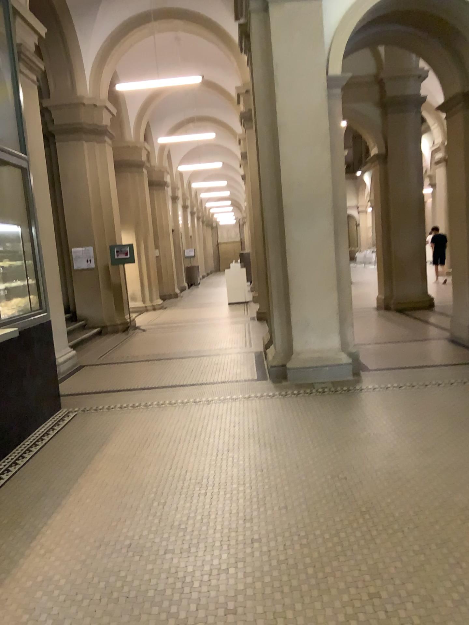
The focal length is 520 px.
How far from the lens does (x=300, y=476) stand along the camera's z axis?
3.27 m

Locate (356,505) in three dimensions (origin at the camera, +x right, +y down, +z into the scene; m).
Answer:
(0.66, 1.06, 2.83)

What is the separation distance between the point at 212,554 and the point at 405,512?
1029 millimetres

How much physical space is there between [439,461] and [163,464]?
6.03 ft

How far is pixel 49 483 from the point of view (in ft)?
11.4

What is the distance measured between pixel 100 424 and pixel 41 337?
1021 millimetres

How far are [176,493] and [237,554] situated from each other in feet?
2.59

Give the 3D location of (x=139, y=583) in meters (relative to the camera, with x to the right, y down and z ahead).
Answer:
(-0.43, 1.22, 2.32)

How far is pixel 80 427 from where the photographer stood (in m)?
4.55

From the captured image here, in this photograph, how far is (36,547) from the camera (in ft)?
8.82

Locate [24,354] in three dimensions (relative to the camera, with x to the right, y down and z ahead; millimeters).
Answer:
(-1876, 386, 4613)

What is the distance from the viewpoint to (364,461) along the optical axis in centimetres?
340

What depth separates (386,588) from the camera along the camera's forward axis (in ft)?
7.05

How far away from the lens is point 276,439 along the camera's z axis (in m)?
3.94

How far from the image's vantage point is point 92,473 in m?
3.56

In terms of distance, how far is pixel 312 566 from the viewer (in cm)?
233
